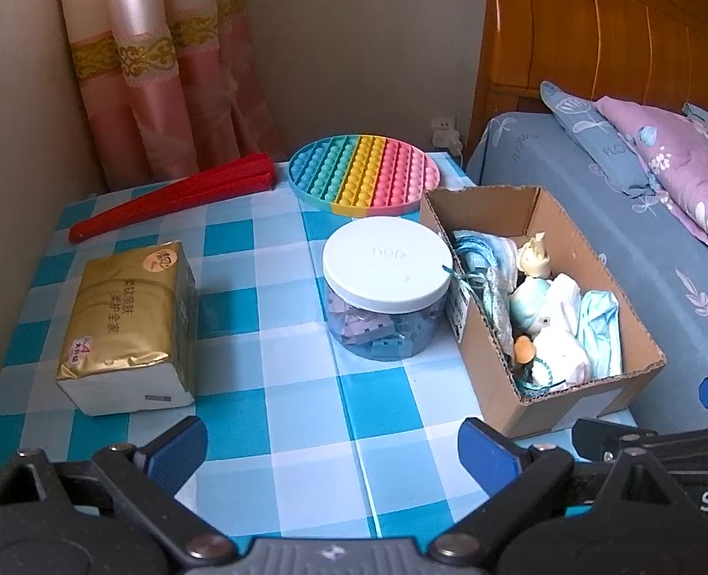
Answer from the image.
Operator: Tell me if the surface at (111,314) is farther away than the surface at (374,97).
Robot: No
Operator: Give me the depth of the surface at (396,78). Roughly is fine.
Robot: 115 centimeters
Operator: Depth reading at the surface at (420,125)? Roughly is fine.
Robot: 128 centimeters
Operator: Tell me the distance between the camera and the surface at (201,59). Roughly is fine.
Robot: 57 centimeters
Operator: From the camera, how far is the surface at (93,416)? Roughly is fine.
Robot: 28 centimeters
